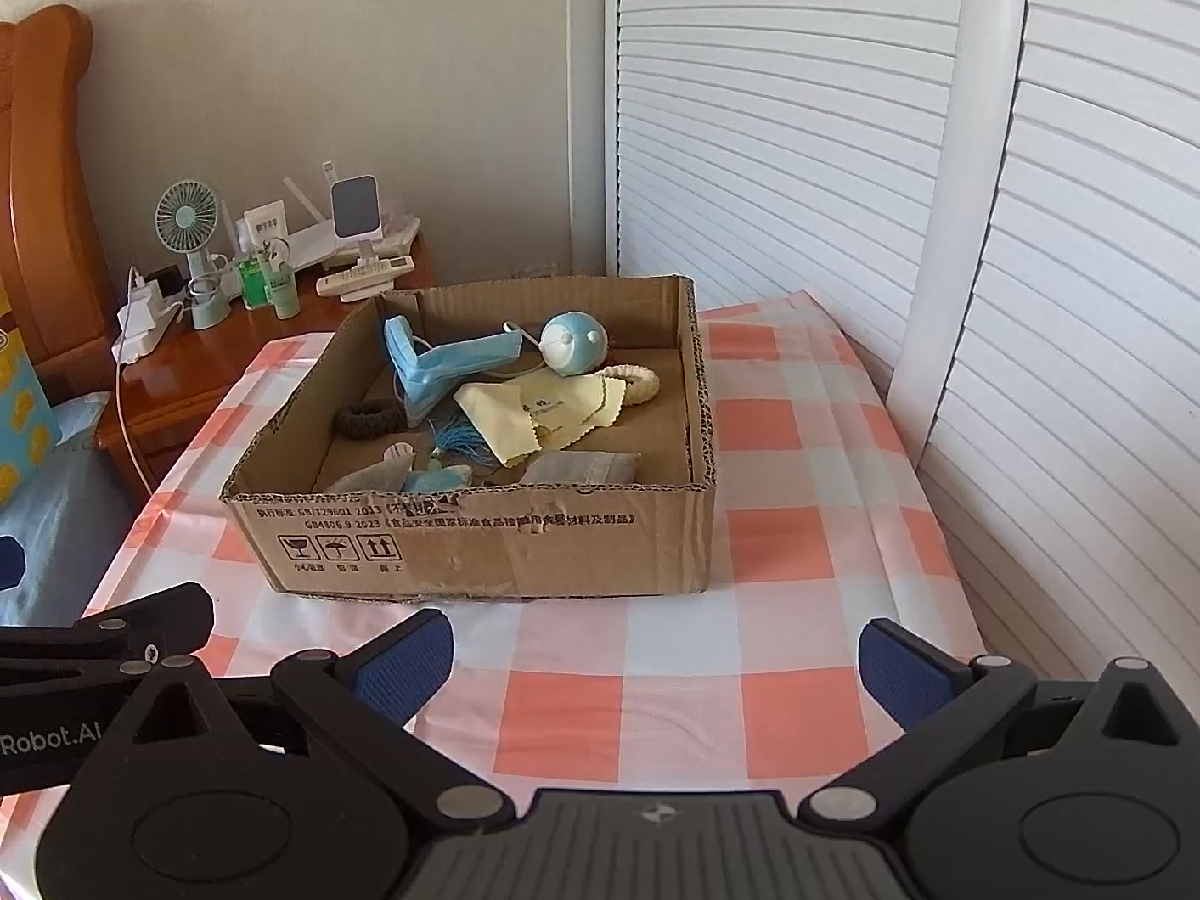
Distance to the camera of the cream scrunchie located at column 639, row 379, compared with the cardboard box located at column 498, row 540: farther.
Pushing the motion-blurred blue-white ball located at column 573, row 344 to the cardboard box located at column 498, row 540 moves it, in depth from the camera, closer
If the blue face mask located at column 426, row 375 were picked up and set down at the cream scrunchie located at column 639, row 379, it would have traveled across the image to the right.
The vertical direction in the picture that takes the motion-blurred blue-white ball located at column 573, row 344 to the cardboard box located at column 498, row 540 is down.
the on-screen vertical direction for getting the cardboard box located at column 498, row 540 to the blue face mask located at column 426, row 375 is up
